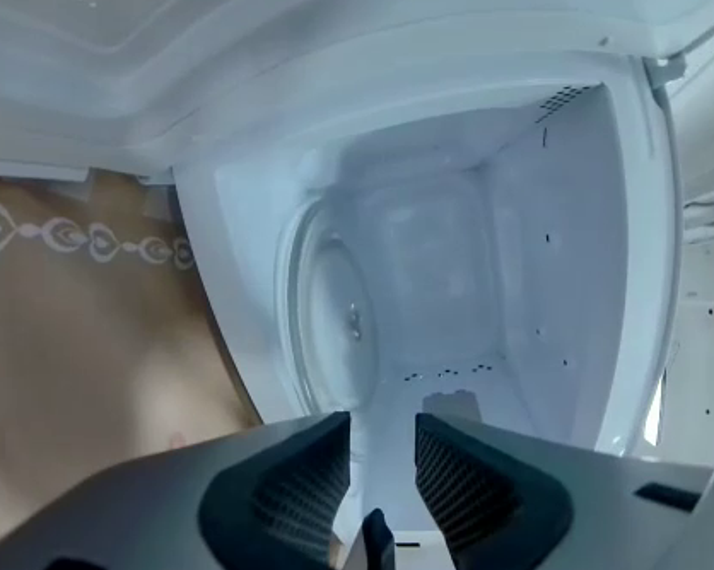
Which is nearer to us in this shot, the surface at (164, 425) or the surface at (164, 149)? The surface at (164, 149).
In terms of distance from the camera, does the surface at (327, 115) exceed the surface at (381, 273)? Nope.
Identify whichever of the surface at (417, 60) and the surface at (501, 340) lies farther from the camera. The surface at (501, 340).
What distance is the surface at (569, 352) from the camera at in cm? Roughly 16.6 cm.
